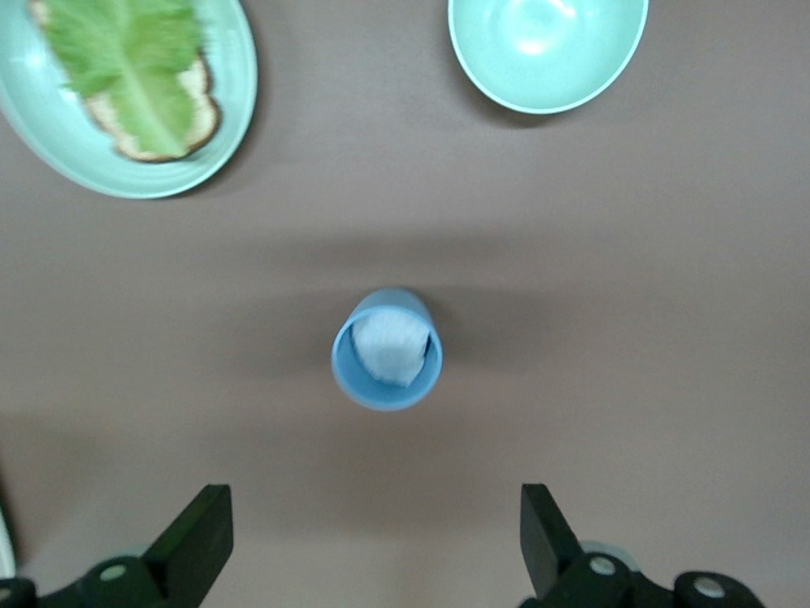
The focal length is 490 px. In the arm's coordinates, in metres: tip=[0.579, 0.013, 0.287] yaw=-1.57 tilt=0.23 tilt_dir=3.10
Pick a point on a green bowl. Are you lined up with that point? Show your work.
Green bowl: pixel (541, 56)
Spot straight below the gripper: (399, 276)
Offset right in the image ≈ 0.113 m
Offset up in the image ≈ 0.176 m
Image right, in the arm's axes = (cos(yaw), sin(yaw)) = (cos(-1.57), sin(-1.57)) = (0.001, -1.000)
Image up, in the arm's axes = (-sin(yaw), cos(yaw)) = (1.000, 0.001)
Move = offset right × image right + offset up × image up = 0.113 × (0.001, -1.000) + 0.176 × (1.000, 0.001) = (0.176, -0.113) m
New position = tip + move = (0.579, 0.013) + (0.176, -0.113) = (0.755, -0.100) m
Distance to move = √(0.176² + (-0.113)²) = 0.209 m
Lined up (within 0.02 m)? 0.209 ≥ 0.02, so no
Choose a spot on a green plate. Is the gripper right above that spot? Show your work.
Green plate: pixel (46, 113)
Spot straight below the gripper: (399, 276)
Offset right in the image ≈ -0.278 m
Offset up in the image ≈ 0.141 m
Image right, in the arm's axes = (cos(yaw), sin(yaw)) = (cos(-1.57), sin(-1.57)) = (0.001, -1.000)
Image up, in the arm's axes = (-sin(yaw), cos(yaw)) = (1.000, 0.001)
Move = offset right × image right + offset up × image up = -0.278 × (0.001, -1.000) + 0.141 × (1.000, 0.001) = (0.141, 0.278) m
New position = tip + move = (0.579, 0.013) + (0.141, 0.278) = (0.720, 0.291) m
Distance to move = √(0.141² + 0.278²) = 0.312 m
Lined up (within 0.02 m)? 0.312 ≥ 0.02, so no
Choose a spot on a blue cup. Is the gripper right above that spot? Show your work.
Blue cup: pixel (381, 395)
Spot straight below the gripper: (399, 276)
Offset right in the image ≈ -0.014 m
Offset up in the image ≈ -0.076 m
Image right, in the arm's axes = (cos(yaw), sin(yaw)) = (cos(-1.57), sin(-1.57)) = (0.001, -1.000)
Image up, in the arm's axes = (-sin(yaw), cos(yaw)) = (1.000, 0.001)
Move = offset right × image right + offset up × image up = -0.014 × (0.001, -1.000) + (-0.076) × (1.000, 0.001) = (-0.076, 0.014) m
New position = tip + move = (0.579, 0.013) + (-0.076, 0.014) = (0.503, 0.027) m
Distance to move = √((-0.076)² + 0.014²) = 0.077 m
Lined up (within 0.02 m)? 0.077 ≥ 0.02, so no
